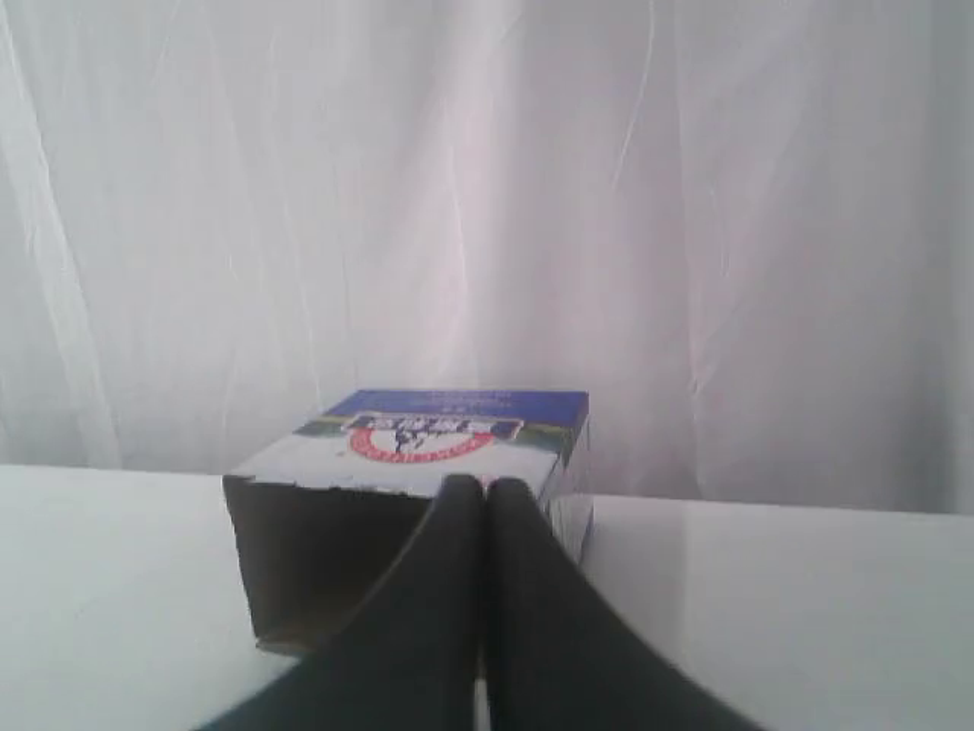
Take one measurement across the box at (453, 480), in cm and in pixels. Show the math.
True span ~ 31.1 cm
Endpoints: (239, 552), (588, 435)
Span in the image = sqrt((588 - 239)**2 + (552 - 435)**2) = 368 px
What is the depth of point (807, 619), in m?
0.575
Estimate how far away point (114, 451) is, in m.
1.073
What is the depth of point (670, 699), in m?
0.064
